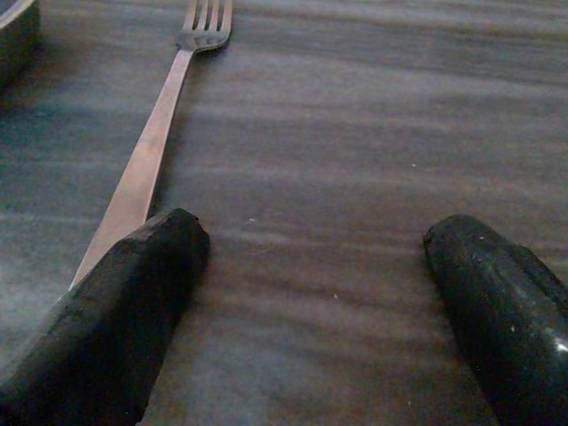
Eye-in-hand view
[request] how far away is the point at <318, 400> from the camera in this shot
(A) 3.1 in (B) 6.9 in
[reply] A
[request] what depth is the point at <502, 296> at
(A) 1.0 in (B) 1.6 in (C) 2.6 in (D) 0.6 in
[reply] C
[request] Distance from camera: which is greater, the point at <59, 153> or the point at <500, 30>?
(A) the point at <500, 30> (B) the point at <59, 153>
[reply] A
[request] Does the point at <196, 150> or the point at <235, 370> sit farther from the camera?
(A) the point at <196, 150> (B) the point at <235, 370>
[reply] A
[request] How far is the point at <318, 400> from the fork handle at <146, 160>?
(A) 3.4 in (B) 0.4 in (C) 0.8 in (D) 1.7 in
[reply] A
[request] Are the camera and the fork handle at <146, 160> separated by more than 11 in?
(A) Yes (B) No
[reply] B
